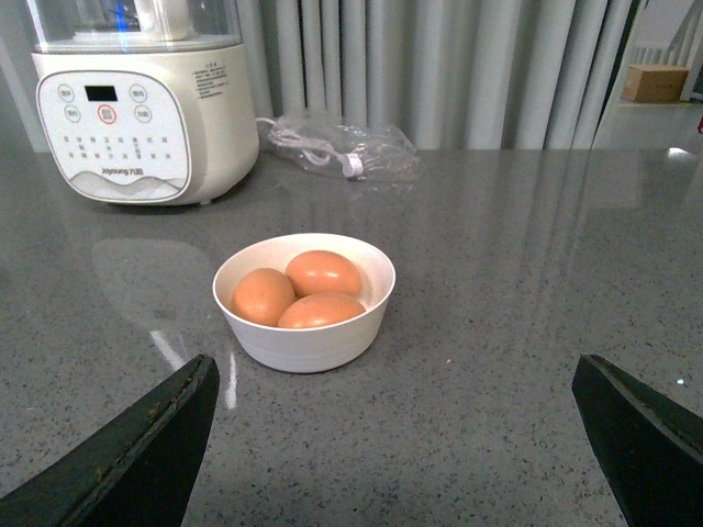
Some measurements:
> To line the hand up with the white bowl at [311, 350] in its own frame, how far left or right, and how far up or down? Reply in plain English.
The in-plane displacement from the gripper axis to the white bowl at [311, 350] amounts to 3.2cm left and 9.6cm down.
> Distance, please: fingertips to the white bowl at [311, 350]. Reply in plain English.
The white bowl is located 15.4cm from the end effector's fingertips.
